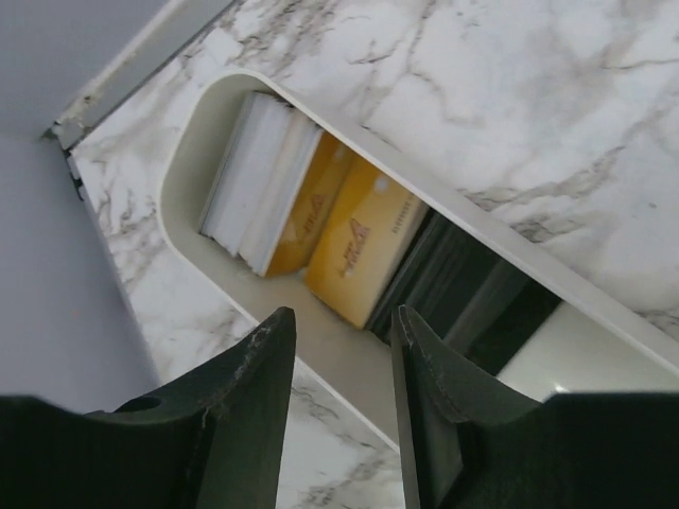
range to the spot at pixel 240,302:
22.9 centimeters
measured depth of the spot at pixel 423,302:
24.2 centimeters
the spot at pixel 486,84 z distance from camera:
24.1 centimeters
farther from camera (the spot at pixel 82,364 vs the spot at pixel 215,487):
the spot at pixel 82,364
